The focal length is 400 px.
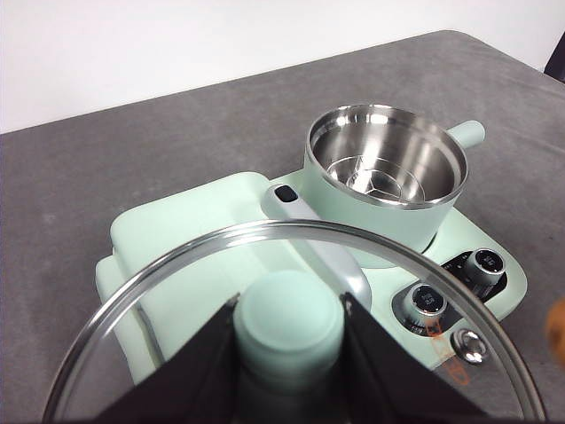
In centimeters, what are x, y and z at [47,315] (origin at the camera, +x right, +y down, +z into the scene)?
(-23.0, 10.1, 40.0)

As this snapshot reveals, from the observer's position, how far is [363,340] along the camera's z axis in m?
0.091

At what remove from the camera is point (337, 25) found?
793 millimetres

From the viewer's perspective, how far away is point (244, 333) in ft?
0.344

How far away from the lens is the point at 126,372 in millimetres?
368

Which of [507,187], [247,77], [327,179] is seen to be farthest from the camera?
[247,77]

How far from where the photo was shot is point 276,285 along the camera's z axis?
4.53 inches

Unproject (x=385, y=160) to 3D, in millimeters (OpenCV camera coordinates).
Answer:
(118, -59, 459)

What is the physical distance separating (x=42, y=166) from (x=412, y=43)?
0.775 m

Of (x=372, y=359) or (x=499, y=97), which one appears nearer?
(x=372, y=359)

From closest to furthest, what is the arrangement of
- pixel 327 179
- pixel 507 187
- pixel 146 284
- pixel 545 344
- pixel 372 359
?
pixel 372 359 < pixel 146 284 < pixel 327 179 < pixel 545 344 < pixel 507 187

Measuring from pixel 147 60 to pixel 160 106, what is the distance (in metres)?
0.070

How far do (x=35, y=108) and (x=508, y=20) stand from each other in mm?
1164

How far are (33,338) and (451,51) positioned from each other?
0.923 metres

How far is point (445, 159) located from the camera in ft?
1.384

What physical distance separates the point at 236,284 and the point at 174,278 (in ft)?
0.169

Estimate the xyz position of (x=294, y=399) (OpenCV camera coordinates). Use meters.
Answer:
(0.003, 0.049, 0.106)

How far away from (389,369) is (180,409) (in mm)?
40

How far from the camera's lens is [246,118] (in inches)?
25.88

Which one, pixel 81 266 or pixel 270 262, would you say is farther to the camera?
pixel 81 266

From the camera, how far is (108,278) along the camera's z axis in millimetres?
345

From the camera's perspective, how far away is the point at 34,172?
0.539 m

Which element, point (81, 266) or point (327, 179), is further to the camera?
point (81, 266)
